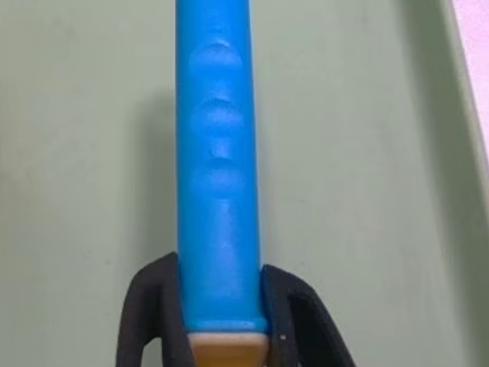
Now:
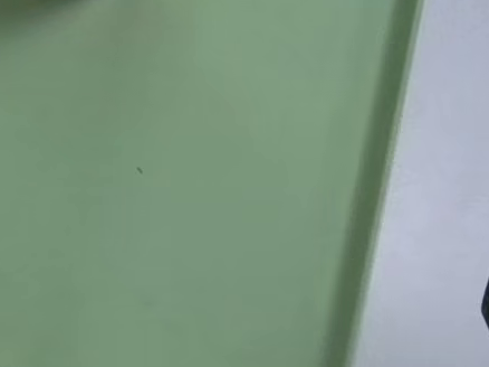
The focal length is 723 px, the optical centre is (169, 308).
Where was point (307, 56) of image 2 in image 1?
[304, 183]
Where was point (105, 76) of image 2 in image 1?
out of view
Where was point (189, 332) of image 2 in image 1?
out of view
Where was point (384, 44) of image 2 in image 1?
[416, 101]
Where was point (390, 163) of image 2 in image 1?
out of view
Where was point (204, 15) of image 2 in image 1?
[116, 194]
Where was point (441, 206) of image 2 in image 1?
out of view
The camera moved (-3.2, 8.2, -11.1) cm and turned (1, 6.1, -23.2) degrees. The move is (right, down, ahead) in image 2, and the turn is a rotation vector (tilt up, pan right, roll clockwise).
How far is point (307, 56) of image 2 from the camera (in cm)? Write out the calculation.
Same point in image 1: (304, 183)
Lens distortion: small
Corrected for the turn = (304, 183) rotated by (-1, -6.1, 23.2) degrees = (262, 244)
Disparity in y = 244 - 56 = 188 px
Pixels from centre = 244 - 308 = -64 px
Depth = (focal length · move down - pixels from centre · move ahead) / disparity = (723 · 8.2 - (-64) · (-11.1)) / 188 = (5928.6 - 710.4) / 188 = 5218.2 / 188 = 27.8 cm
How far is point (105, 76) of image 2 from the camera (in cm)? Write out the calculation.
Same point in image 1: out of view, so can't triangulate
Depth ≈ 26.3 cm
